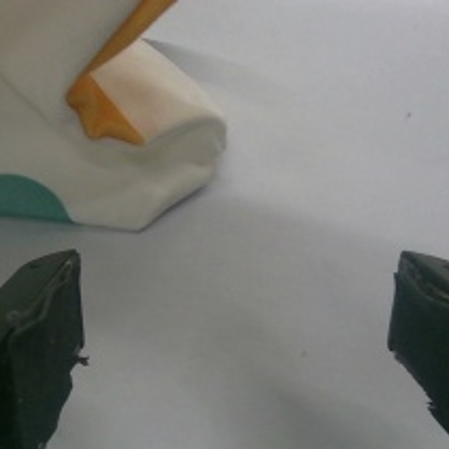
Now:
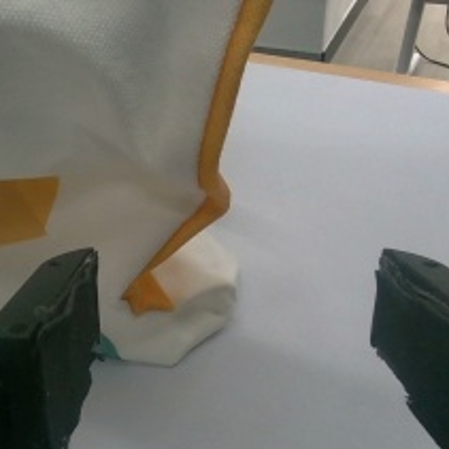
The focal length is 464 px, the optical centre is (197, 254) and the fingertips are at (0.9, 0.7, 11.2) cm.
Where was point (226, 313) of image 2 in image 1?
[212, 166]
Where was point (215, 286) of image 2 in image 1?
[199, 117]
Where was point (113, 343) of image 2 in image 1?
[61, 200]
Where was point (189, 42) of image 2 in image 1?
out of view
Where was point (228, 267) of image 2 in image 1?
[213, 111]
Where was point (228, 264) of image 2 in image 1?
[213, 110]
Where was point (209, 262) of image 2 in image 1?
[186, 93]
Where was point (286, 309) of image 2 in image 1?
[286, 167]
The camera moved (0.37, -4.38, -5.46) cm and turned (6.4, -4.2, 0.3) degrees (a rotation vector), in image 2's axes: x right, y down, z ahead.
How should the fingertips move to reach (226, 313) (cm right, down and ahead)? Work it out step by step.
In image 1: (212, 166)
Lens distortion: small
With the camera's turn undone = (212, 166) rotated by (-6.4, 4.2, -0.3) degrees = (245, 218)
Disparity in y = 218 - 313 = -95 px
Pixels from centre = 218 - 254 = -36 px
Depth = (focal length × move down - pixels from centre × move ahead) / disparity = (464 × (-4.38) - (-36) × (-5.46)) / (-95) = (-2032.32 - 196.56) / (-95) = -2228.88 / (-95) = 23.5 cm
Right of the camera = (x - centre x) × depth / focal length = (226 - 197) × 23.5 / 464 = 1.5 cm
Down from the camera = (y - centre y) × depth / focal length = (313 - 254) × 23.5 / 464 = 3.0 cm
Offset = (right, down, depth) - fingertips = (1.5, 3.0, 23.5) - (0.9, 0.7, 11.2) = (0.6, 2.3, 12.3) cm
Would the fingertips close on that exact spot? no
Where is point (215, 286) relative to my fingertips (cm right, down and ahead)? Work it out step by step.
In image 1: (199, 117)
Lens distortion: small
With the camera's turn undone = (199, 117) rotated by (-6.4, 4.2, -0.3) degrees = (232, 171)
Disparity in y = 171 - 286 = -115 px
Pixels from centre = 171 - 254 = -83 px
Depth = (focal length × move down - pixels from centre × move ahead) / disparity = (464 × (-4.38) - (-83) × (-5.46)) / (-115) = (-2032.32 - 453.18) / (-115) = -2485.5 / (-115) = 21.6 cm
Right of the camera = (x - centre x) × depth / focal length = (215 - 197) × 21.6 / 464 = 0.8 cm
Down from the camera = (y - centre y) × depth / focal length = (286 - 254) × 21.6 / 464 = 1.5 cm
Offset = (right, down, depth) - fingertips = (0.8, 1.5, 21.6) - (0.9, 0.7, 11.2) = (-0.1, 0.8, 10.4) cm
Would the fingertips close on that exact spot? no
